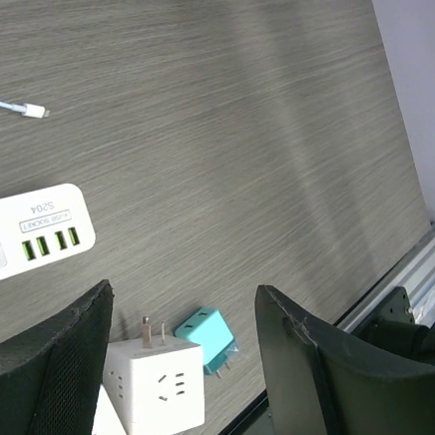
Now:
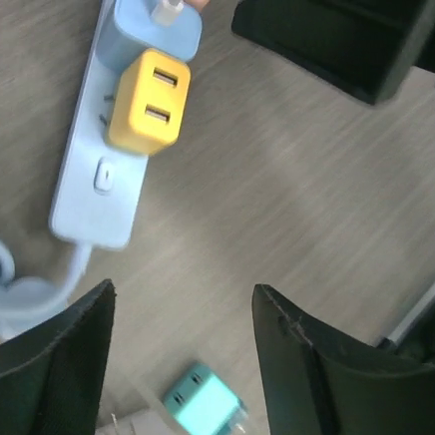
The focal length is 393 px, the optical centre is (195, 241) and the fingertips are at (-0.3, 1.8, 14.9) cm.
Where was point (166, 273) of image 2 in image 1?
[183, 233]
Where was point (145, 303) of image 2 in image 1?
[166, 250]
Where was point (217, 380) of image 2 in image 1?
[219, 315]
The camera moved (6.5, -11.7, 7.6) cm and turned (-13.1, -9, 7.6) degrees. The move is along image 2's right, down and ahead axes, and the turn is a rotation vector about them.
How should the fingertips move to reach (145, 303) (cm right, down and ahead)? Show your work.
In image 1: (166, 250)
Lens distortion: small
Without the rotation = (166, 250) rotated by (13.1, 9, -7.6) degrees = (223, 159)
Parallax in y = 159 − 303 = -144 px
Pixels from centre = 159 − 241 = -82 px
Depth = (focal length × move down − pixels from centre × move ahead) ÷ parallax = (393 × (-11.7) − (-82) × 7.6) ÷ (-144) = (-4598.1 − (-623.2)) ÷ (-144) = -3974.9 ÷ (-144) = 27.6 cm
Right of the camera = (x − centre x) × depth ÷ focal length = (145 − 195) × 27.6 ÷ 393 = -3.5 cm
Down from the camera = (y − centre y) × depth ÷ focal length = (303 − 241) × 27.6 ÷ 393 = 4.4 cm
Offset = (right, down, depth) − fingertips = (-3.5, 4.4, 27.6) − (-0.3, 1.8, 14.9) = (-3.2, 2.6, 12.7) cm
Would closing now pinch that exact spot? no
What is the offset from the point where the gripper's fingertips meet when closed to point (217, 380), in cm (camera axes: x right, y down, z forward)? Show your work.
In image 1: (219, 315)
Lens distortion: small
Without the rotation = (219, 315) rotated by (13.1, 9, -7.6) degrees = (285, 217)
Parallax in y = 217 − 380 = -163 px
Pixels from centre = 217 − 241 = -24 px
Depth = (focal length × move down − pixels from centre × move ahead) ÷ parallax = (393 × (-11.7) − (-24) × 7.6) ÷ (-163) = (-4598.1 − (-182.4)) ÷ (-163) = -4415.7 ÷ (-163) = 27.1 cm
Right of the camera = (x − centre x) × depth ÷ focal length = (217 − 195) × 27.1 ÷ 393 = 1.5 cm
Down from the camera = (y − centre y) × depth ÷ focal length = (380 − 241) × 27.1 ÷ 393 = 9.6 cm
Offset = (right, down, depth) − fingertips = (1.5, 9.6, 27.1) − (-0.3, 1.8, 14.9) = (1.8, 7.8, 12.2) cm
Would closing now pinch that exact spot? no
